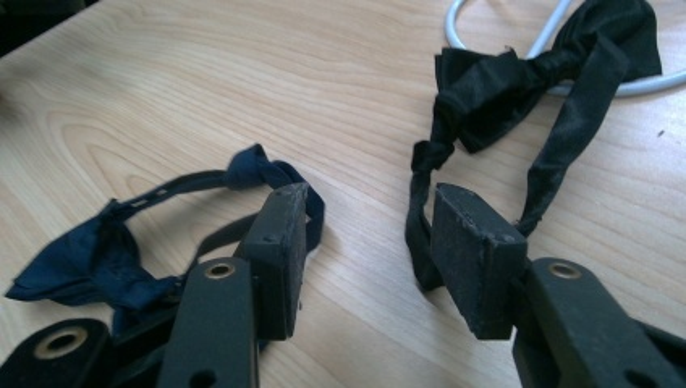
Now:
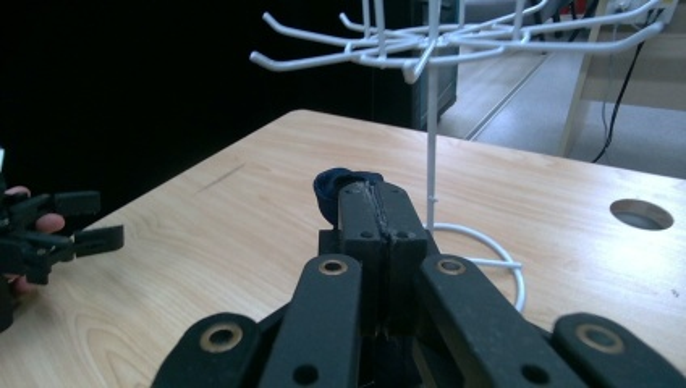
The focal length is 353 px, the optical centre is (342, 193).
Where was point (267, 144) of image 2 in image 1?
out of view
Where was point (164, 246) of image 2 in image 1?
[153, 33]
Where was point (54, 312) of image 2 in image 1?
[20, 113]
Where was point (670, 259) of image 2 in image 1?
out of view
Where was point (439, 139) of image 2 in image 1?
out of view
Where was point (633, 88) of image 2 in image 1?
out of view
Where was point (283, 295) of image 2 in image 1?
[325, 64]
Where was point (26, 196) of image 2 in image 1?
out of view
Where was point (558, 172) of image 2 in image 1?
out of view
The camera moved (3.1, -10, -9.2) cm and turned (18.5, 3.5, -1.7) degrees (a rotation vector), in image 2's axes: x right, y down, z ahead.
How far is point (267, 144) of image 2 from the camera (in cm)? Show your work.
Match in image 1: out of view, so can't triangulate
Estimated depth ≈ 57.6 cm
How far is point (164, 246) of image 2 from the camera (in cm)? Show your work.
Match in image 1: (153, 33)
Lens distortion: small
Corrected for the turn = (153, 33) rotated by (-18.5, -3.5, 1.7) degrees = (146, 148)
Disparity in y = 148 − 246 = -98 px
Pixels from centre = 148 − 193 = -45 px
Depth = (focal length × move down − pixels from centre × move ahead) ÷ disparity = (353 × (-10) − (-45) × (-9.2)) ÷ (-98) = (-3530 − 414) ÷ (-98) = -3944 ÷ (-98) = 40.2 cm
